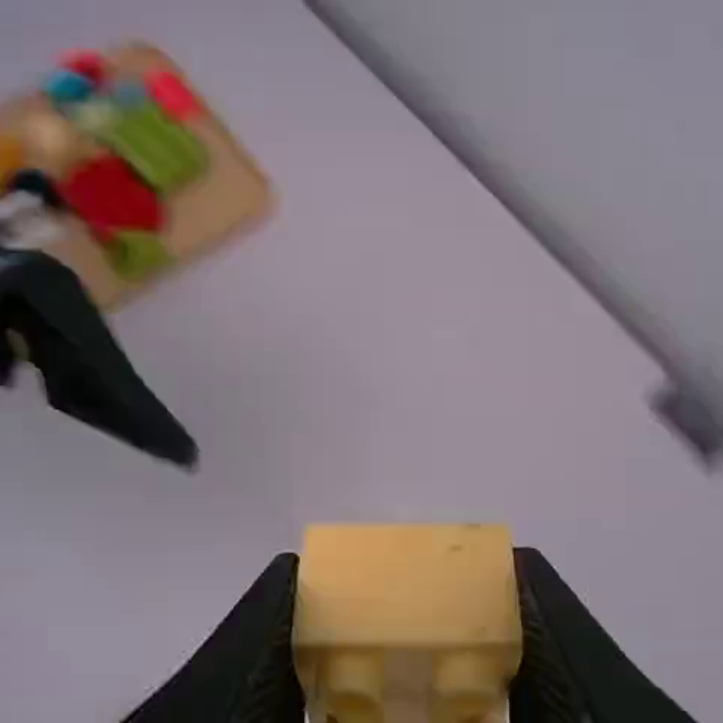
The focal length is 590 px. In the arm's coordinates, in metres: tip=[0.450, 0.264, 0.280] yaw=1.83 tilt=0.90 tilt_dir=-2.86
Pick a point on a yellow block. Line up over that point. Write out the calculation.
Yellow block: pixel (408, 589)
Spot straight below the gripper: (414, 585)
Gap right in the image ≈ -0.001 m
Gap up in the image ≈ -0.002 m
Image right, in the arm's axes = (cos(yaw), sin(yaw)) = (cos(1.83), sin(1.83)) = (-0.256, 0.967)
Image up, in the arm's axes = (-sin(yaw), cos(yaw)) = (-0.967, -0.256)
Move = gap right × image right + gap up × image up = -0.001 × (-0.256, 0.967) + (-0.002) × (-0.967, -0.256) = (0.002, 0.000) m
New position = tip + move = (0.450, 0.264) + (0.002, 0.000) = (0.452, 0.264) m
Length of the move = √(0.002² + 0.000²) = 0.002 m
Already lined up (within 0.02 m)? 0.002 < 0.02, so yes
